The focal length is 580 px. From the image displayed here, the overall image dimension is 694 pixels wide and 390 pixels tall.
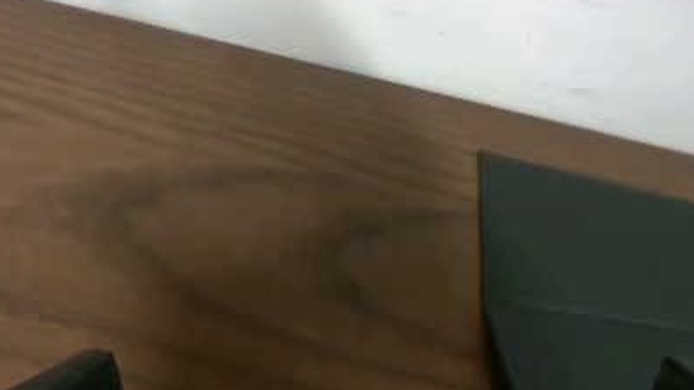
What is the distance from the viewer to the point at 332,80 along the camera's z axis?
11.36 inches

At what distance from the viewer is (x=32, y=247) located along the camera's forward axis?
213 millimetres

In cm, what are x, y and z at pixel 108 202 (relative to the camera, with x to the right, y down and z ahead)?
(-9.2, 0.3, 22.9)

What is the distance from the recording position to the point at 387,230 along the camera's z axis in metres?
0.25

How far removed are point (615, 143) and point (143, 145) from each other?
25.1 cm

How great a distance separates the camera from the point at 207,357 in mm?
209

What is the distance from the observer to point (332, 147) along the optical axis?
0.27 m

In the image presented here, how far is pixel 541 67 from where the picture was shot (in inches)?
12.21

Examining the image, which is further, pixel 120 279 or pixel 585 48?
pixel 585 48

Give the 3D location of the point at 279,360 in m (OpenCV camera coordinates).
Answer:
(-0.024, 0.061, 0.215)

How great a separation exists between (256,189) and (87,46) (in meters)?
0.10

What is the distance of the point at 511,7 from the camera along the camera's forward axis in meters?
0.28

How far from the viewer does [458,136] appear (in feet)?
0.96

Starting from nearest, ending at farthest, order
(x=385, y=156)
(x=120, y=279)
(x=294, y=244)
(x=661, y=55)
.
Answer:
(x=120, y=279) < (x=294, y=244) < (x=385, y=156) < (x=661, y=55)

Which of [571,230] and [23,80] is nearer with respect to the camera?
[23,80]

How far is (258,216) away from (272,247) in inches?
0.60

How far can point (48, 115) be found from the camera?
0.24m

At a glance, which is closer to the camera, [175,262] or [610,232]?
[175,262]

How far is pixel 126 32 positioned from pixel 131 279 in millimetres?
123

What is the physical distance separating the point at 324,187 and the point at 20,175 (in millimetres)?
119

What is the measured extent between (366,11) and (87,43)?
132mm

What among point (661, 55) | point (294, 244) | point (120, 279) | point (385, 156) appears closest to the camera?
point (120, 279)

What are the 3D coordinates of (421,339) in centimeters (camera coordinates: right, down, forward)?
(3.0, 5.9, 23.2)
